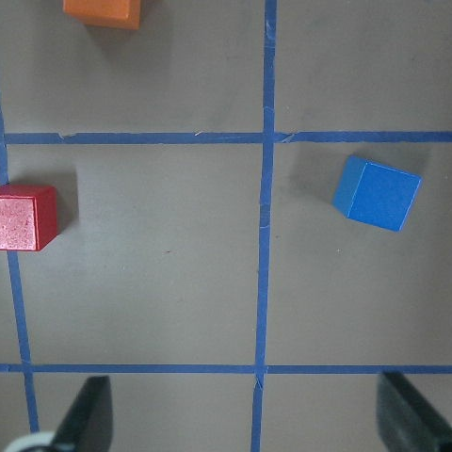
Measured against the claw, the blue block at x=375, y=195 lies right.
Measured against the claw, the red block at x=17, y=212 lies left.
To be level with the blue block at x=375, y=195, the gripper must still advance 20.6 centimetres.
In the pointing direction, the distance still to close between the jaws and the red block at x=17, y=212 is 21.2 centimetres.
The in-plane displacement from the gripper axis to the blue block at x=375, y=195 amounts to 12.3 centimetres to the right and 6.0 centimetres up.
